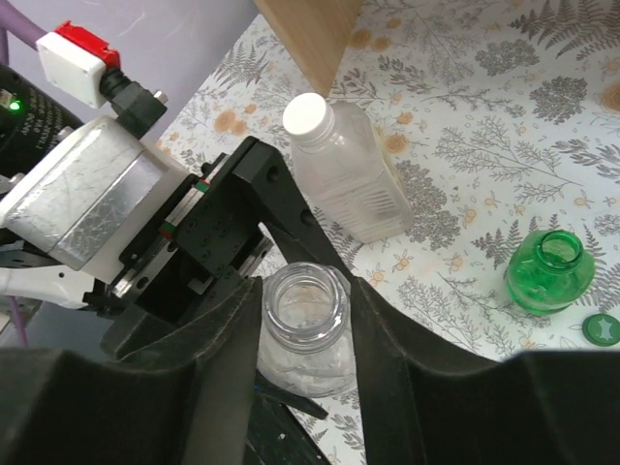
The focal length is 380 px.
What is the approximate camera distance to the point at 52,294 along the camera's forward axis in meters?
0.44

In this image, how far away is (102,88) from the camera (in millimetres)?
121

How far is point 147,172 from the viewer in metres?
0.12

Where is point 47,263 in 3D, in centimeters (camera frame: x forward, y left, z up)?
(24.7, 17.2, -1.8)

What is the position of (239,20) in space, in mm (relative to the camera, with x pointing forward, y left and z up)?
(746, 139, 427)

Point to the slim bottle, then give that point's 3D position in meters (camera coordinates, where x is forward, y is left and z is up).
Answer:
(354,189), at (0.350, -0.040, 0.044)

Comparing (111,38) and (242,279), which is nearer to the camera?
(242,279)

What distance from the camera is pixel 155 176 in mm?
118

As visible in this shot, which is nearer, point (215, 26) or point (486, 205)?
point (486, 205)

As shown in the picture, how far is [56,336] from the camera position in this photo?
705mm

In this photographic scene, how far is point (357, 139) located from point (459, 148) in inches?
8.42

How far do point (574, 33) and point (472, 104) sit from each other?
13.9 cm

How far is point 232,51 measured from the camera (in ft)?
2.38

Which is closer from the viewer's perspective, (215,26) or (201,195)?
(201,195)

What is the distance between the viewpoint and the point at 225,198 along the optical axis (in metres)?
0.18

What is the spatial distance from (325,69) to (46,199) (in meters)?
0.53

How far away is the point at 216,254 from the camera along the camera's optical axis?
0.19 m

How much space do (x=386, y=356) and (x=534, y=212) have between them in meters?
0.41
